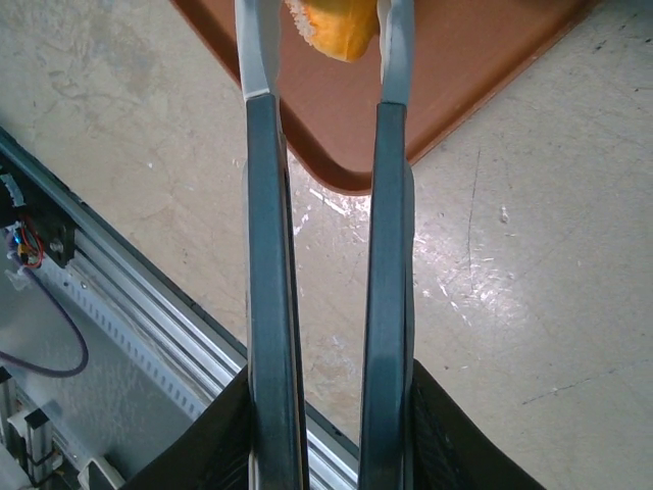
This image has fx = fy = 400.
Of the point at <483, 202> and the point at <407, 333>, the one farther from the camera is the point at <483, 202>.
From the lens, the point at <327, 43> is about 15.6 cm away.
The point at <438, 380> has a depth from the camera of 24.0 cm.
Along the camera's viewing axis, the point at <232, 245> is 29.2 cm out.
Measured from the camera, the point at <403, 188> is 8.5 cm away.
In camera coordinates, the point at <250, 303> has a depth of 8.0 cm.
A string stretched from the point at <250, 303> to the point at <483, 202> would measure 14.5 cm.
